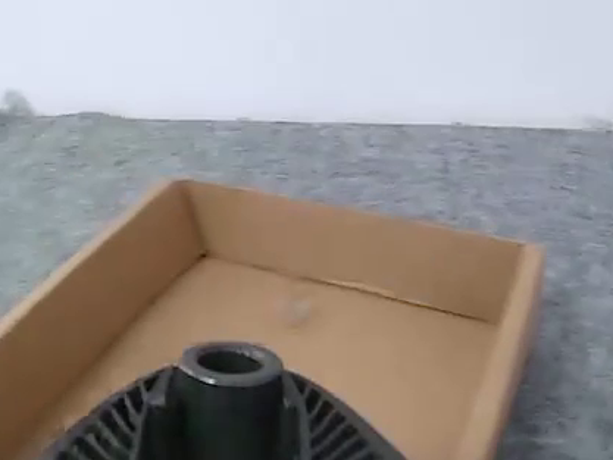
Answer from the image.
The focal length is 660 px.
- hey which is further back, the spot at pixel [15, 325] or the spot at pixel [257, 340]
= spot at pixel [257, 340]
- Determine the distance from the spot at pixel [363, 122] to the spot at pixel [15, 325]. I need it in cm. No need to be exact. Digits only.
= 22
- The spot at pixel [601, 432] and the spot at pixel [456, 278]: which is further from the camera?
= spot at pixel [456, 278]
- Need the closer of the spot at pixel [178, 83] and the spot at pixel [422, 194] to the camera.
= spot at pixel [422, 194]
